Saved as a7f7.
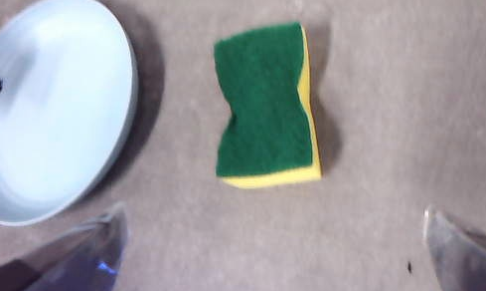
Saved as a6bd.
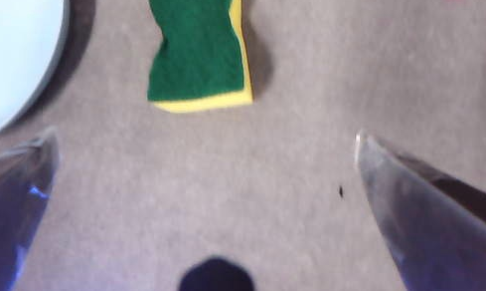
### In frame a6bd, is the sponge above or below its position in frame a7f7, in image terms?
above

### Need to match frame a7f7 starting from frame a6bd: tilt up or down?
up

